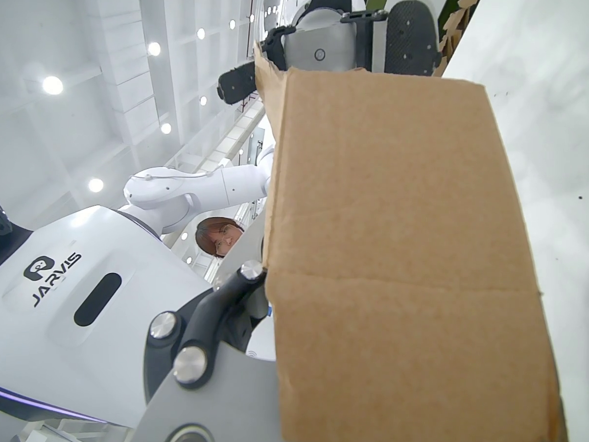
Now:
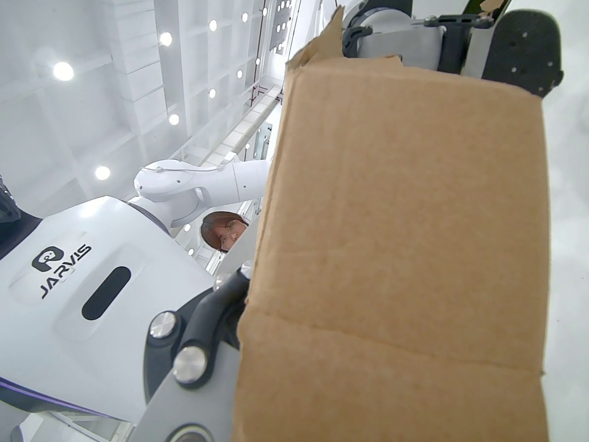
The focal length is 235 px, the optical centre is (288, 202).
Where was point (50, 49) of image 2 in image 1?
[39, 64]
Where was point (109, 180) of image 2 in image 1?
[103, 191]
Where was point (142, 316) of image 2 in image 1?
[135, 320]
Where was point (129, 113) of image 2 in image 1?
[120, 124]
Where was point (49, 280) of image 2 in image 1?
[40, 288]
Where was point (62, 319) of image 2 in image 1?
[54, 326]
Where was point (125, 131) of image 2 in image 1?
[117, 142]
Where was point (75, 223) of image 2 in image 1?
[65, 233]
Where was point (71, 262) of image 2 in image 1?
[62, 270]
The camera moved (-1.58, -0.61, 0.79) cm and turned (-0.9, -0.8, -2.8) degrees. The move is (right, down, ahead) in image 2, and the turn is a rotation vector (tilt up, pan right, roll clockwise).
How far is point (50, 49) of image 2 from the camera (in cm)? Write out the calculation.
Same point in image 1: (39, 64)
Lens distortion: too large to triangulate
Estimated depth ≈ 285.7 cm
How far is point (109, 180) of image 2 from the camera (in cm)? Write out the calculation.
Same point in image 1: (103, 191)
Lens distortion: small
With the camera's turn undone = (103, 191) rotated by (0.9, 0.8, 2.8) degrees = (109, 179)
Shift in y = 179 − 180 = -1 px, too small to triangulate
Estimated depth ≈ 390.8 cm
